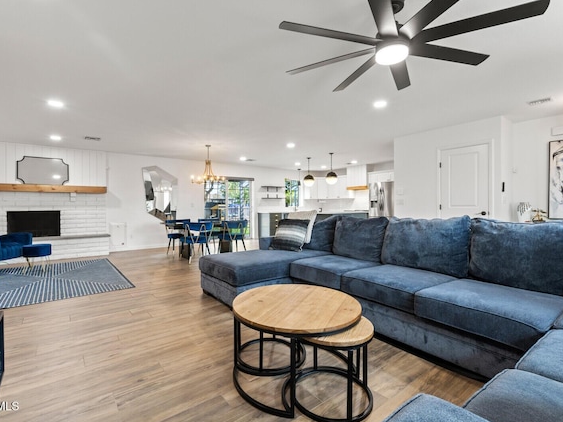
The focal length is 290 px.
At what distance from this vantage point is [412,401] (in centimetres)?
88

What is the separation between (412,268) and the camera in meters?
2.71

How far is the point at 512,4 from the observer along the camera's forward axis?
2.04 metres

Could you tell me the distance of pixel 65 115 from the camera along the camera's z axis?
4.10m

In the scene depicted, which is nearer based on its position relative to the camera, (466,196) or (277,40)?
(277,40)

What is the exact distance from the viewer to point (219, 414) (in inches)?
59.1

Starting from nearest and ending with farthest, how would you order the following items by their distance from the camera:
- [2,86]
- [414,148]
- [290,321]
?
[290,321]
[2,86]
[414,148]

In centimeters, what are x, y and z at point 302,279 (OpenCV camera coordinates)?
(21, 71, 304)

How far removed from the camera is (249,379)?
5.95 feet

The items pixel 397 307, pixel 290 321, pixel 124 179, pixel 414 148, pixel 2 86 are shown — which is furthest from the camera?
pixel 124 179

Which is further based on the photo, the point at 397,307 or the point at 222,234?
the point at 222,234

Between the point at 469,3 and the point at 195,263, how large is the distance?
17.0 feet

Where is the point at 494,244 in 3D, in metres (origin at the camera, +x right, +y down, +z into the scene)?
(1.64, 0.26, 2.32)

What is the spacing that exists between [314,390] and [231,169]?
7.77m

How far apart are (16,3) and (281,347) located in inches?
119

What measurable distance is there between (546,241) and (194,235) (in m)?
5.09

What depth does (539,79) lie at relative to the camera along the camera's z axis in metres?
3.30

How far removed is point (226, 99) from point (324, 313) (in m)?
2.94

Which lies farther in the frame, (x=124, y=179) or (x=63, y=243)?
(x=124, y=179)

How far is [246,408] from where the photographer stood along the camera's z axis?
1.56 metres

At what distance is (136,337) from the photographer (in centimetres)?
237

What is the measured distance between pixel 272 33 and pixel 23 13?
5.72 ft

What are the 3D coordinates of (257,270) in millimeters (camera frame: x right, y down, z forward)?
(-252, 611, 2975)
